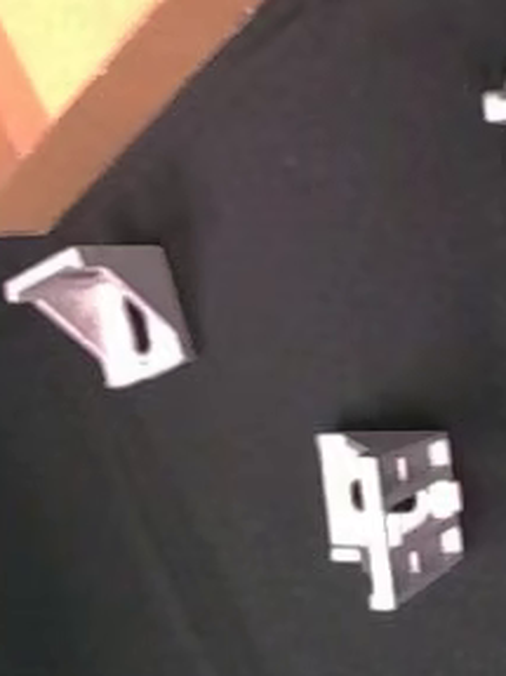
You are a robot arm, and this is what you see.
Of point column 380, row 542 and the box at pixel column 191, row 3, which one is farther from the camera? box at pixel column 191, row 3
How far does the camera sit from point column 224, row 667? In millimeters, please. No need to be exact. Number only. 311
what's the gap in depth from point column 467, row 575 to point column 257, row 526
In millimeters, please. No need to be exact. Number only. 42
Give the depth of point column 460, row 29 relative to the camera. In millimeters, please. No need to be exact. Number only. 243
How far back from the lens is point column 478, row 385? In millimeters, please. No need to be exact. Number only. 250
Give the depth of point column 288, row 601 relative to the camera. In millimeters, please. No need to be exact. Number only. 294
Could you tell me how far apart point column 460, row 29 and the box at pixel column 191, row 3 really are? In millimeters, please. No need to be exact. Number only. 79
